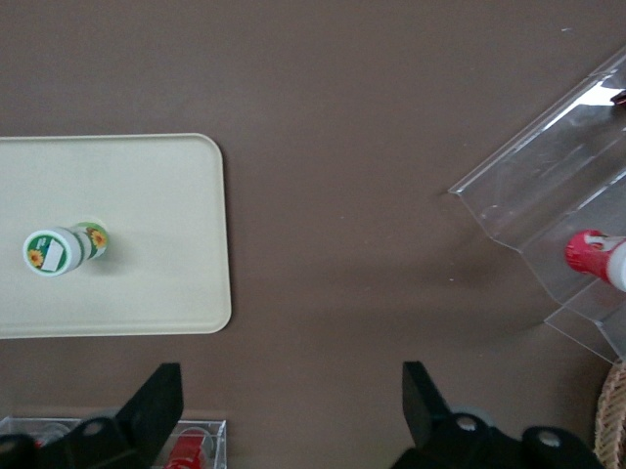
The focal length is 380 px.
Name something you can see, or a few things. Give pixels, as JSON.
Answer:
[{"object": "clear stand", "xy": [549, 195]}]

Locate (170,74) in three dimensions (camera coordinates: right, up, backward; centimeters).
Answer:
(-18.5, 20.2, -47.2)

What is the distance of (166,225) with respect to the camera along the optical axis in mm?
500

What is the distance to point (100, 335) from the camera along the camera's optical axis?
52.4cm

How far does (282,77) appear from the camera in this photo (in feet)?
1.558

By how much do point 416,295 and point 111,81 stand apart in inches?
19.21

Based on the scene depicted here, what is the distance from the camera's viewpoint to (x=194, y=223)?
0.500 metres

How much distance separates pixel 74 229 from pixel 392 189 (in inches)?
15.92

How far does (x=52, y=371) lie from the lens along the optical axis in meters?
0.532

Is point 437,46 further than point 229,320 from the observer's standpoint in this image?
No

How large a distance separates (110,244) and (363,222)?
341mm

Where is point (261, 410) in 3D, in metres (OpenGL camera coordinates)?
(-0.082, -0.257, -0.548)

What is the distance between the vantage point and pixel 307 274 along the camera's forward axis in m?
0.517

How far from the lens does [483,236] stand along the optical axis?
20.19 inches

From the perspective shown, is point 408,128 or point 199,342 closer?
point 408,128

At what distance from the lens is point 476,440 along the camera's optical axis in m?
0.089

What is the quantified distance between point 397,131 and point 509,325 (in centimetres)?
31.8
